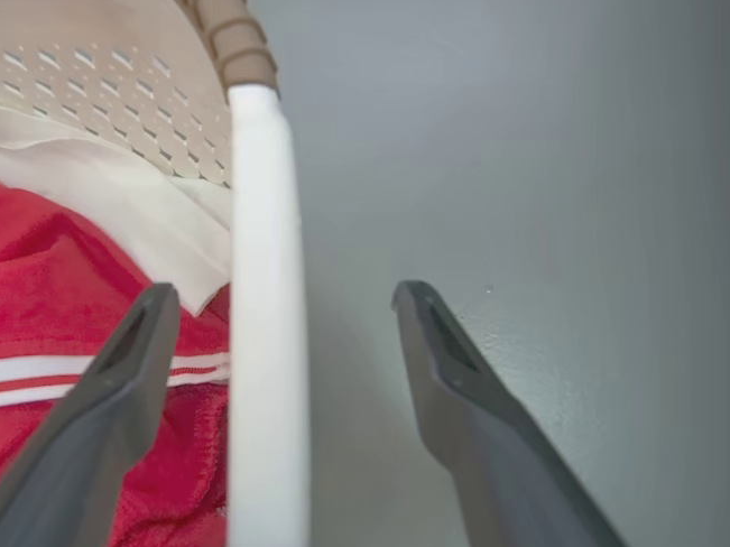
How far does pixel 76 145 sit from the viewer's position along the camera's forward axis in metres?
0.19

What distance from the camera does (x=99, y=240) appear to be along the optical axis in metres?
0.19

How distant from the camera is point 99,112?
0.18 metres

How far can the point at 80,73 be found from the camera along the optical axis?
0.17 meters

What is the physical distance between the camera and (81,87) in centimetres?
17.6

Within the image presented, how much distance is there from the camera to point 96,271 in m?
0.18

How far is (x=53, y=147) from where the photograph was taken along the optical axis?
186 mm

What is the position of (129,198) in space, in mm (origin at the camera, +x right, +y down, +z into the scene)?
(-86, -27, 190)

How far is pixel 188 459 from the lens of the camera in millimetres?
178

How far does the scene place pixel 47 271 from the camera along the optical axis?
6.80 inches
